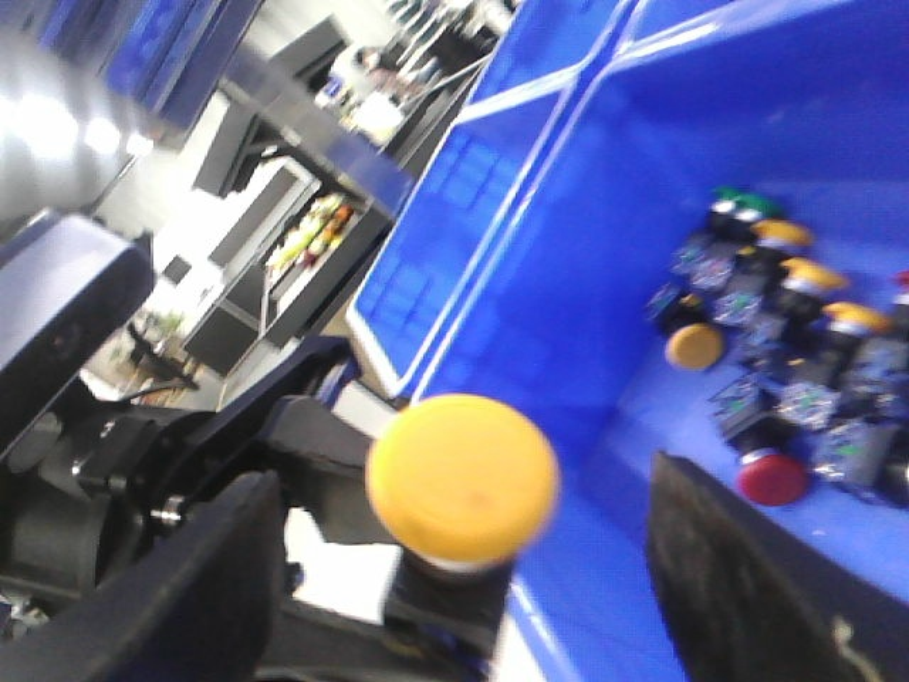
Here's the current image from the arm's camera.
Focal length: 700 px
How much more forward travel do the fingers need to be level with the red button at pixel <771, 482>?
9.7 inches
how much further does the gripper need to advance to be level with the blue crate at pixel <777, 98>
13.9 inches
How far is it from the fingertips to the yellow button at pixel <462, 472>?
1.1 inches
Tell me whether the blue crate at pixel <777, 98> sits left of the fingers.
no
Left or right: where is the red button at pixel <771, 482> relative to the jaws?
right
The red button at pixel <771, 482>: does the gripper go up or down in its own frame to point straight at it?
down
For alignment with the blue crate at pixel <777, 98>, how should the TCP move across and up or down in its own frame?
7.6 inches to the right and 1.9 inches up
